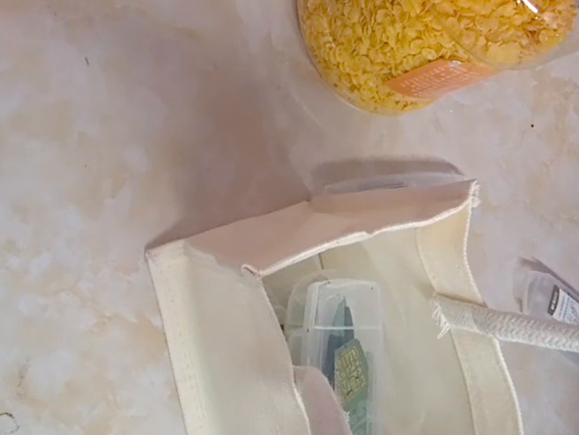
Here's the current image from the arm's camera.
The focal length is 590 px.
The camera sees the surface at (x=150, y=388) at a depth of 34.2 cm.
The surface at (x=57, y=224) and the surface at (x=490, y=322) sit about 23.0 cm from each other.
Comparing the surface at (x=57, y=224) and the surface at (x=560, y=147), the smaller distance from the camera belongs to the surface at (x=57, y=224).
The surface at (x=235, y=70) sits 39.2 cm from the camera.
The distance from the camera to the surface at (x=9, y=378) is 30.4 cm.
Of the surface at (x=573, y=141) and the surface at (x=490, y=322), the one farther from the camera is the surface at (x=573, y=141).
